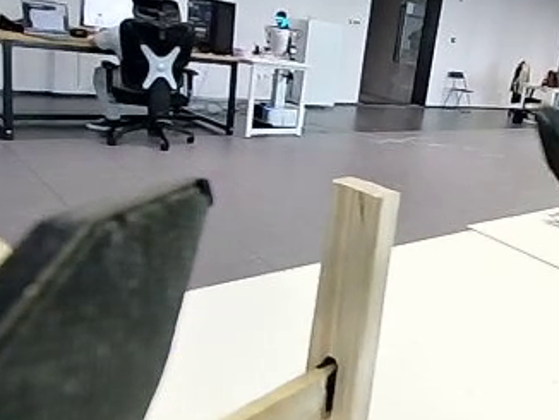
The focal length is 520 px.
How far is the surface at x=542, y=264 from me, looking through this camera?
Approx. 742 millimeters

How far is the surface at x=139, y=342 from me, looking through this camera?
Approx. 81 millimeters

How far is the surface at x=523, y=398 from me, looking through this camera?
Approx. 457 millimeters

